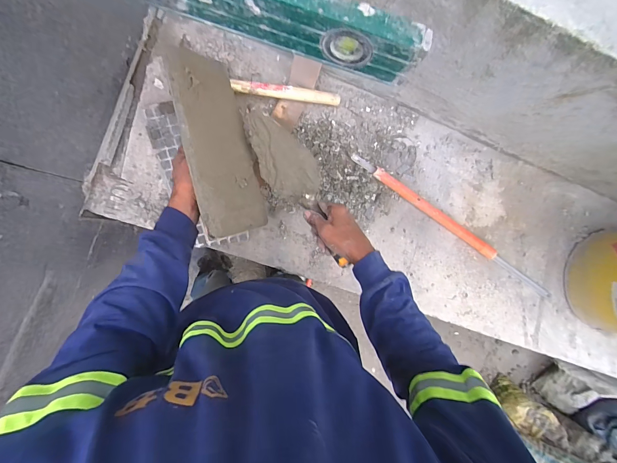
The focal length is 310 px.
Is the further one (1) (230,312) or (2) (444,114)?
(2) (444,114)

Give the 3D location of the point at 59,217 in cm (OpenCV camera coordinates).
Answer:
(-45.3, -2.5, 57.9)

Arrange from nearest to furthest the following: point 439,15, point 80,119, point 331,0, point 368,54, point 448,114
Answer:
point 331,0 < point 368,54 < point 439,15 < point 80,119 < point 448,114

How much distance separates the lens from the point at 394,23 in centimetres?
24.5

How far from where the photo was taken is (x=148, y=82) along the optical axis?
651 millimetres

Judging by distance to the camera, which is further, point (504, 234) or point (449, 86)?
point (504, 234)

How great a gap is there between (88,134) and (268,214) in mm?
368

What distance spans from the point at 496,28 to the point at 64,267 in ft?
2.85

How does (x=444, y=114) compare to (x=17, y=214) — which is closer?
(x=17, y=214)

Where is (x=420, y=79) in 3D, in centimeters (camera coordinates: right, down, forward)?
(22.4, -30.3, 61.2)

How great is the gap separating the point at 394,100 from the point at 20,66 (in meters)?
0.66

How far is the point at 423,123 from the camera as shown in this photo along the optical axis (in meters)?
0.75

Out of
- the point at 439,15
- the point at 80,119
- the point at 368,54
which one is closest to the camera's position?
the point at 368,54

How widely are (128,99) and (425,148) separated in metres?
0.67

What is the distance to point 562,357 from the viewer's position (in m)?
0.86

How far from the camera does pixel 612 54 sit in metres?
0.42

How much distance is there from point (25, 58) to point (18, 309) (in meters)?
0.41

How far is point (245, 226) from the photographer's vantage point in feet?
1.83

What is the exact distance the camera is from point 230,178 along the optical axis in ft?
1.79

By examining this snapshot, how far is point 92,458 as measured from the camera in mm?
194

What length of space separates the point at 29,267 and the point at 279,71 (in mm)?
617

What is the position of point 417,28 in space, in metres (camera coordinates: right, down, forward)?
(0.088, -0.163, 0.247)

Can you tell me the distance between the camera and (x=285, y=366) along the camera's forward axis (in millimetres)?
289
